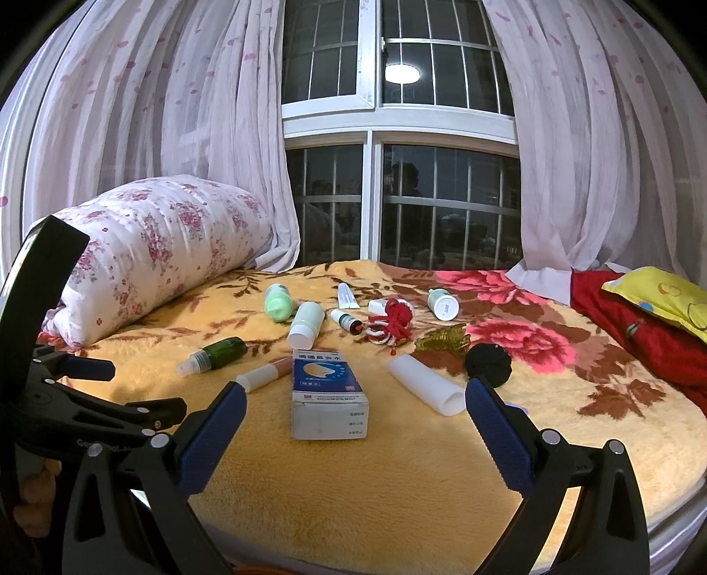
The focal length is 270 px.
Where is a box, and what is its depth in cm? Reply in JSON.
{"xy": [327, 394], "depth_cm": 17.8}
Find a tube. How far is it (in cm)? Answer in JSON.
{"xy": [264, 374], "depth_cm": 24.9}
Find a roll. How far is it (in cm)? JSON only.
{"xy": [427, 384], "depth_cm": 23.3}
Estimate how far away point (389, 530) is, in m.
0.114
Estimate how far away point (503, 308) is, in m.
0.524
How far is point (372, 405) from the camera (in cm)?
23.0
